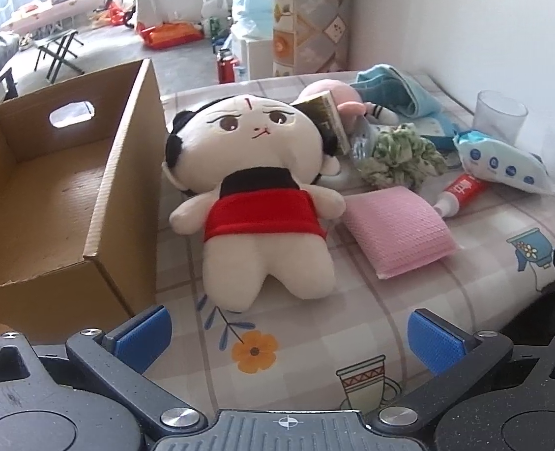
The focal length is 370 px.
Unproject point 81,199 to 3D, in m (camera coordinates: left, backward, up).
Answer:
(0.249, -0.422, 0.032)

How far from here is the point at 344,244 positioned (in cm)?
33.5

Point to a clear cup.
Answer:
(500,116)

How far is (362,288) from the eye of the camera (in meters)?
0.295

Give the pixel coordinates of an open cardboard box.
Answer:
[18,205]

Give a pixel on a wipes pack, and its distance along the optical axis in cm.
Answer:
[500,163], 36.1 cm

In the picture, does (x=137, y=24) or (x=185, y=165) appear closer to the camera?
(x=185, y=165)

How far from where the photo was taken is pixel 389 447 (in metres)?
0.052

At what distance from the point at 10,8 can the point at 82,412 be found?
4342mm

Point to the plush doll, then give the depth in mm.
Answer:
(264, 200), 282 mm

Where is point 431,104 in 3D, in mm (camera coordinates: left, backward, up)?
(-218, -474, 174)

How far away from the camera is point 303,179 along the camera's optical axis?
1.036ft

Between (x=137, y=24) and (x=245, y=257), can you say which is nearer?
(x=245, y=257)

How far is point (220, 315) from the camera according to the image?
0.958 feet

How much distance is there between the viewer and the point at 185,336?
0.280m

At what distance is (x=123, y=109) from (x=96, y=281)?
367mm

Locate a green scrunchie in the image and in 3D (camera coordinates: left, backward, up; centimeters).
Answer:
[402, 153], at (-12.8, -36.0, 7.4)

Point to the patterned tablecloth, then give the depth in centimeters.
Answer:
(387, 293), 28.8 centimeters

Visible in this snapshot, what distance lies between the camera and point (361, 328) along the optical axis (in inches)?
10.49

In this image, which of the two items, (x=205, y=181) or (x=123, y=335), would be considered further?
(x=205, y=181)

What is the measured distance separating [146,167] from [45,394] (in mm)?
324

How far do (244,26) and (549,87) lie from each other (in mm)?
930

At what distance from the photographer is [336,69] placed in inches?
35.76
